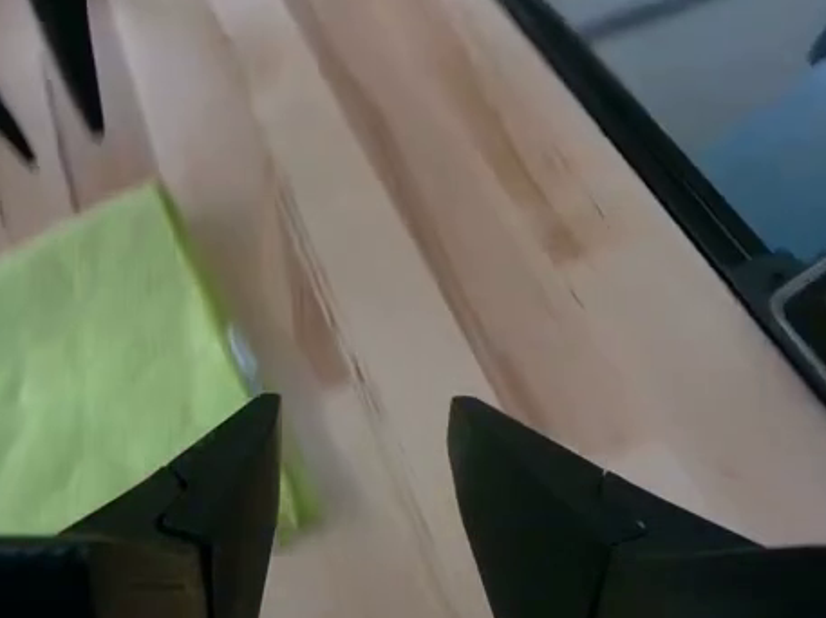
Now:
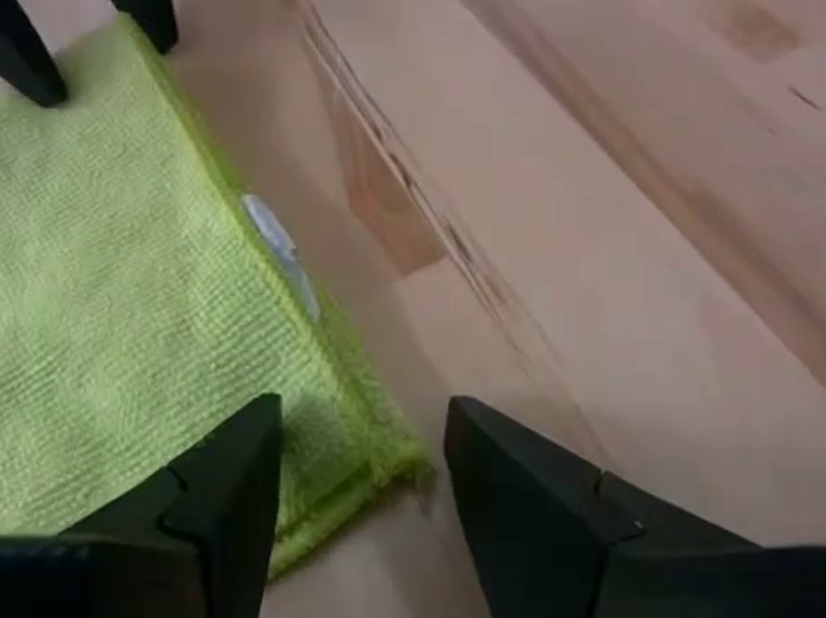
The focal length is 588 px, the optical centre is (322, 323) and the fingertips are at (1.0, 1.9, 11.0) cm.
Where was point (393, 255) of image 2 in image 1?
[319, 375]
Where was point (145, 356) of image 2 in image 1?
[166, 428]
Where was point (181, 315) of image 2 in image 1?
[186, 405]
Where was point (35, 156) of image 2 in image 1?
[88, 279]
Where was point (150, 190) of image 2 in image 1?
[170, 315]
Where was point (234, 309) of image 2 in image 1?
[220, 404]
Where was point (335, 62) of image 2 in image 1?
[297, 225]
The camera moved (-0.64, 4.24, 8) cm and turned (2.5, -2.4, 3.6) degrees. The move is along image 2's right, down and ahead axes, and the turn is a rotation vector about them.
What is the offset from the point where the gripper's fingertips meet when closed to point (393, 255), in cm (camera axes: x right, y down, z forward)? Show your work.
In image 1: (319, 375)
Lens distortion: small
Without the rotation = (319, 375) rotated by (-2.5, 2.4, -3.6) degrees = (348, 400)
Shift in y = 400 − 255 = 145 px
Pixels from centre = 400 − 323 = 77 px
Depth = (focal length × move down − pixels from centre × move ahead) / shift = (588 × 4.24 − 77 × 8) / 145 = (2493.12 − 616) / 145 = 1877.12 / 145 = 12.9 cm
Right of the camera = (x − centre x) × depth / focal length = (393 − 322) × 12.9 / 588 = 1.6 cm
Down from the camera = (y − centre y) × depth / focal length = (255 − 323) × 12.9 / 588 = -1.5 cm
From the fingertips = (right, down, depth) − fingertips = (1.6, -1.5, 12.9) − (1.0, 1.9, 11.0) = (0.6, -3.4, 1.9) cm
Would the fingertips close on that exact spot? no
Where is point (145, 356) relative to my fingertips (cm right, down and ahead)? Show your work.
In image 1: (166, 428)
Lens distortion: small
Without the rotation = (166, 428) rotated by (-2.5, 2.4, -3.6) degrees = (198, 462)
Shift in y = 462 − 356 = 106 px
Pixels from centre = 462 − 323 = 139 px
Depth = (focal length × move down − pixels from centre × move ahead) / shift = (588 × 4.24 − 139 × 8) / 106 = (2493.12 − 1112) / 106 = 1381.12 / 106 = 13.0 cm
Right of the camera = (x − centre x) × depth / focal length = (145 − 322) × 13.0 / 588 = -3.9 cm
Down from the camera = (y − centre y) × depth / focal length = (356 − 323) × 13.0 / 588 = 0.7 cm
From the fingertips = (right, down, depth) − fingertips = (-3.9, 0.7, 13.0) − (1.0, 1.9, 11.0) = (-4.9, -1.2, 2.0) cm
Would the fingertips close on that exact spot? no
